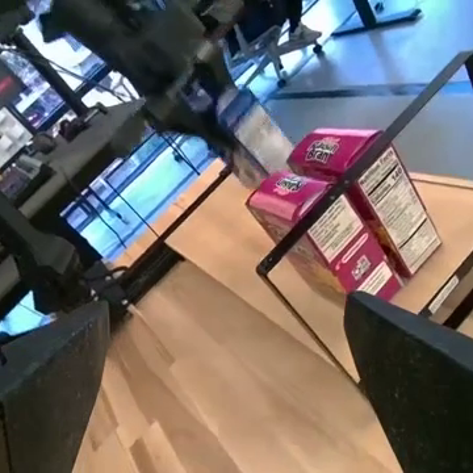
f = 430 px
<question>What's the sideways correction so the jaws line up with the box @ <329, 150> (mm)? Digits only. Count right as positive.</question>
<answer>95</answer>
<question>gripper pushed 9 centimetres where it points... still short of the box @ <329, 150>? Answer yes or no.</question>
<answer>Yes</answer>
